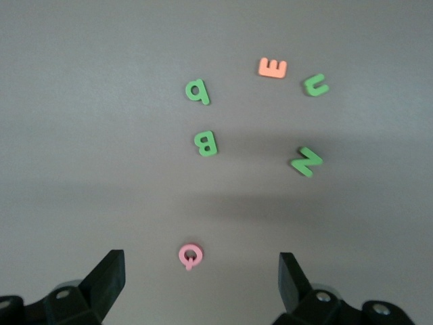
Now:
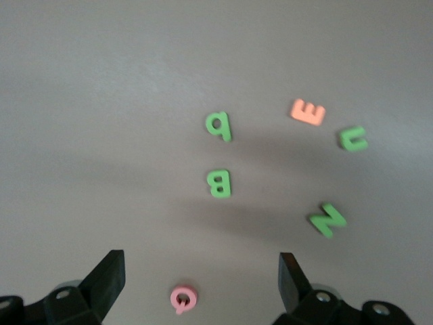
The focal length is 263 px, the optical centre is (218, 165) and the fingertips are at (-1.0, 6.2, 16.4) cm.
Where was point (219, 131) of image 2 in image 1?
[198, 97]
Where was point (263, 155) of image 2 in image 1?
[240, 112]
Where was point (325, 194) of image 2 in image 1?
[300, 139]
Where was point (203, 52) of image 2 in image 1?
[174, 30]
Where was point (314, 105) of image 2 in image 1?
[277, 61]
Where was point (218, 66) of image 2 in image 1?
[188, 39]
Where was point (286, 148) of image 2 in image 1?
[259, 103]
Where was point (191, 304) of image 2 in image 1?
[199, 258]
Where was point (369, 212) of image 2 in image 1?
[341, 148]
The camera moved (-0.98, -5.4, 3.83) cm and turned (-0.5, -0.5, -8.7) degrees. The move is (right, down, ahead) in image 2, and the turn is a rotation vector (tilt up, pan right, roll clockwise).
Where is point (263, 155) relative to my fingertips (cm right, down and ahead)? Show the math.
Same point in image 1: (240, 112)
Lens distortion: small
Without the rotation = (240, 112) rotated by (0.5, 0.5, 8.7) degrees = (250, 114)
Parallax in y = 114 - 155 = -41 px
Pixels from centre = 114 - 165 = -51 px
Depth = (focal length × move down - pixels from centre × move ahead) / parallax = (263 × (-5.4) - (-51) × 3.83) / (-41) = (-1420.2 - (-195.33)) / (-41) = -1224.87 / (-41) = 29.9 cm
Right of the camera = (x - centre x) × depth / focal length = (263 - 218) × 29.9 / 263 = 5.1 cm
Down from the camera = (y - centre y) × depth / focal length = (155 - 165) × 29.9 / 263 = -1.1 cm
Offset = (right, down, depth) - fingertips = (5.1, -1.1, 29.9) - (-1.0, 6.2, 16.4) = (6.1, -7.3, 13.5) cm
Between the fingers? no
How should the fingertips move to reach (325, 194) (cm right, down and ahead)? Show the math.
Same point in image 1: (300, 139)
Lens distortion: small
Without the rotation = (300, 139) rotated by (0.5, 0.5, 8.7) degrees = (306, 150)
Parallax in y = 150 - 194 = -44 px
Pixels from centre = 150 - 165 = -15 px
Depth = (focal length × move down - pixels from centre × move ahead) / parallax = (263 × (-5.4) - (-15) × 3.83) / (-44) = (-1420.2 - (-57.45)) / (-44) = -1362.75 / (-44) = 31.0 cm
Right of the camera = (x - centre x) × depth / focal length = (325 - 218) × 31.0 / 263 = 12.6 cm
Down from the camera = (y - centre y) × depth / focal length = (194 - 165) × 31.0 / 263 = 3.4 cm
Offset = (right, down, depth) - fingertips = (12.6, 3.4, 31.0) - (-1.0, 6.2, 16.4) = (13.6, -2.8, 14.6) cm
Between the fingers? no
